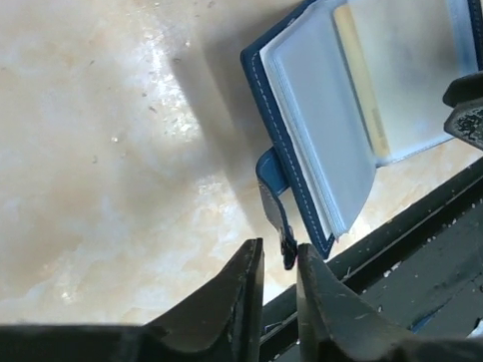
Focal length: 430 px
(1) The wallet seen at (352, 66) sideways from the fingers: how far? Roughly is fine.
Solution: Around 4 centimetres to the right.
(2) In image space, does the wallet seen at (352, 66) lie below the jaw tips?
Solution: No.
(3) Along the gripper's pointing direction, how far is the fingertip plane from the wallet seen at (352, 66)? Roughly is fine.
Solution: About 10 centimetres along the axis.
